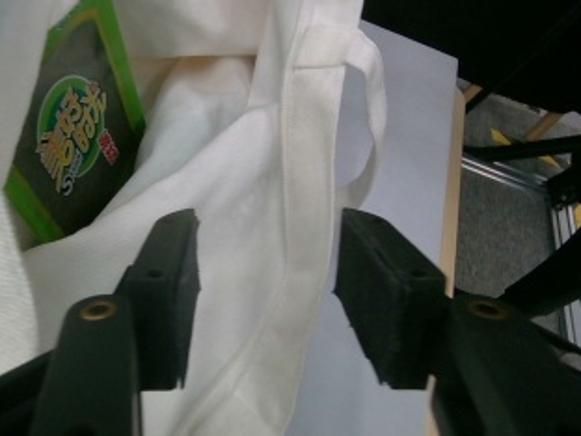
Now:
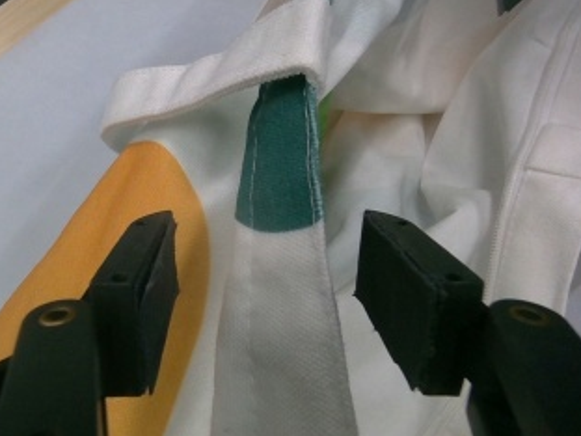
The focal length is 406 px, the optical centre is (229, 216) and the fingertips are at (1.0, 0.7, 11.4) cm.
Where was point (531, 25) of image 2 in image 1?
out of view
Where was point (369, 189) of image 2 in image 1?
[178, 117]
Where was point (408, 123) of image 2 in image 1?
[228, 64]
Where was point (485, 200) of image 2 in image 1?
[273, 108]
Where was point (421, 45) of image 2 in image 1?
out of view
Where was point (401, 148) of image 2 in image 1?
[218, 84]
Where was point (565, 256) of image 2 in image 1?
[328, 136]
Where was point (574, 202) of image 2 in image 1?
[328, 87]
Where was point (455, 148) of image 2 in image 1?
[264, 76]
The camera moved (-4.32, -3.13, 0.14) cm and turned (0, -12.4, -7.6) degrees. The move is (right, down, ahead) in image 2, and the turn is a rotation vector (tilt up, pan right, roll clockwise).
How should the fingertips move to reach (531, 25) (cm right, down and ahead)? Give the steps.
Same point in image 1: out of view, so can't triangulate
Depth: about 19.1 cm
Right of the camera: about 14.4 cm
Down from the camera: about -9.1 cm
Offset = (right, down, depth) - fingertips = (14.4, -9.1, 19.1) - (1.0, 0.7, 11.4) = (13.4, -9.8, 7.7) cm
Between the fingers? no
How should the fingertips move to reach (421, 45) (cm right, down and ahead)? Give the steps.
Same point in image 1: out of view, so can't triangulate
Depth: about 24.6 cm
Right of the camera: about 11.8 cm
Down from the camera: about -10.5 cm
Offset = (right, down, depth) - fingertips = (11.8, -10.5, 24.6) - (1.0, 0.7, 11.4) = (10.8, -11.2, 13.2) cm
Between the fingers? no
